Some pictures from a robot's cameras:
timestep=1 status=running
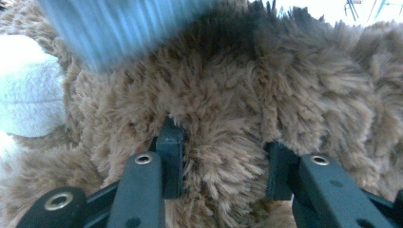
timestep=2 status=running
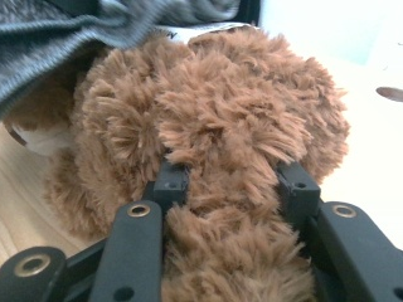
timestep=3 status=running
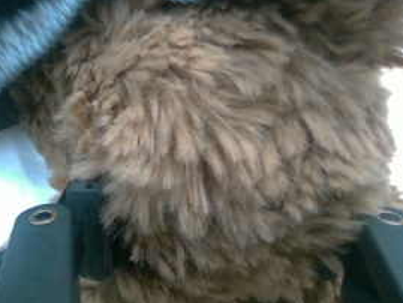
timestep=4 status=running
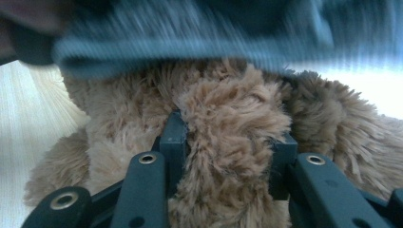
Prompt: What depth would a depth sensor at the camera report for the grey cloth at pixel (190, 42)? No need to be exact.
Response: I'd estimate 10 centimeters.

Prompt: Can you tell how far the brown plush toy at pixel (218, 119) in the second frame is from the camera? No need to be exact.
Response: 9 centimeters from the camera.

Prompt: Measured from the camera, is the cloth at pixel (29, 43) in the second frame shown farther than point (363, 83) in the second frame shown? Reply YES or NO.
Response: NO.

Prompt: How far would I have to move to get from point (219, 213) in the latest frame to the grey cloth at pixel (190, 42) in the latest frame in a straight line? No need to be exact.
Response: It's about 8 centimeters.

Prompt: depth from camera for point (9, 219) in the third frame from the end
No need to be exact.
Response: Somewhere near 18 centimeters.

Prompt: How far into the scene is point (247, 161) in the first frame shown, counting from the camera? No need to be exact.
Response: I'd estimate 8 centimeters.

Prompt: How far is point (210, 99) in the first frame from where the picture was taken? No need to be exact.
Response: Point (210, 99) in the first frame sits about 10 centimeters away.

